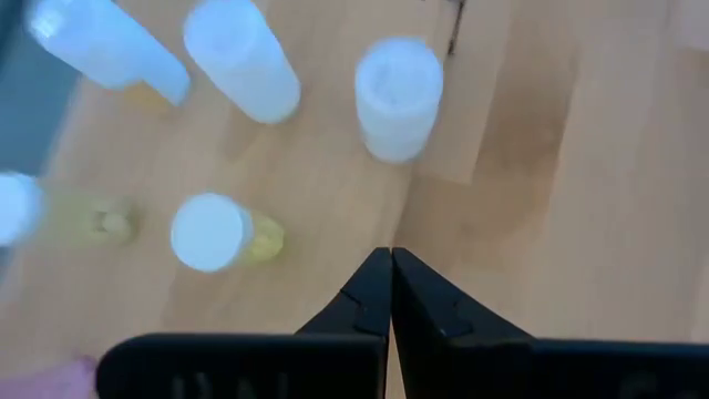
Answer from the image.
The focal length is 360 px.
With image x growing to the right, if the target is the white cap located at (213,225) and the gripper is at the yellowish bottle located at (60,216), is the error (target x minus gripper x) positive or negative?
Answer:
Positive.
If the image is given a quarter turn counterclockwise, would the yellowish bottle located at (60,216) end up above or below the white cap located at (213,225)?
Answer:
Below.
